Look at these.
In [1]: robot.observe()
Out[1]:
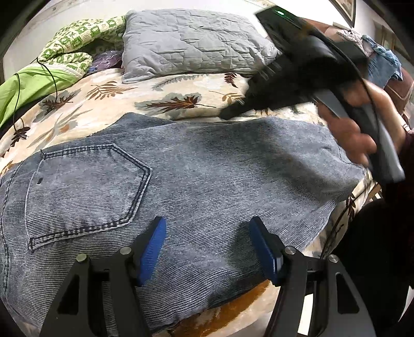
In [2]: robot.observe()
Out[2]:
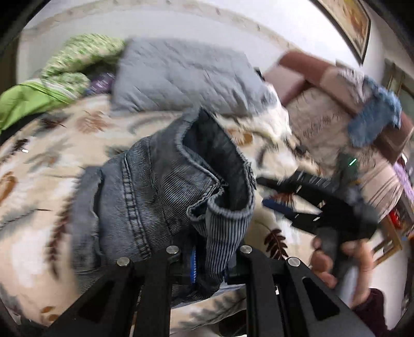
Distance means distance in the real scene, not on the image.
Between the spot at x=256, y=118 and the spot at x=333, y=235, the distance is 566 mm.
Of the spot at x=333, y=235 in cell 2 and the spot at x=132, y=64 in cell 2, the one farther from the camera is the spot at x=132, y=64 in cell 2.
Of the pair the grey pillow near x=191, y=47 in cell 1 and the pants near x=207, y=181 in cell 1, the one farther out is the grey pillow.
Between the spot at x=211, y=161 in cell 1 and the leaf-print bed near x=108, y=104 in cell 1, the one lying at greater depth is the leaf-print bed near x=108, y=104 in cell 1.
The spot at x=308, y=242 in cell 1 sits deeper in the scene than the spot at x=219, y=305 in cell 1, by 28 mm.
